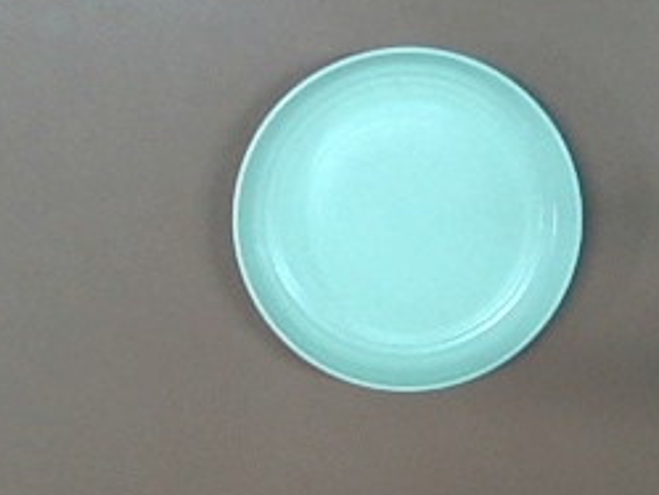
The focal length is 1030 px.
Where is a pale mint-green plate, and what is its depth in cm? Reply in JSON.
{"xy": [406, 207], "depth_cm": 60.6}
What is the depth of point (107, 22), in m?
0.590
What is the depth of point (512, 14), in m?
0.581
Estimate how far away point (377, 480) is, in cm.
65.4
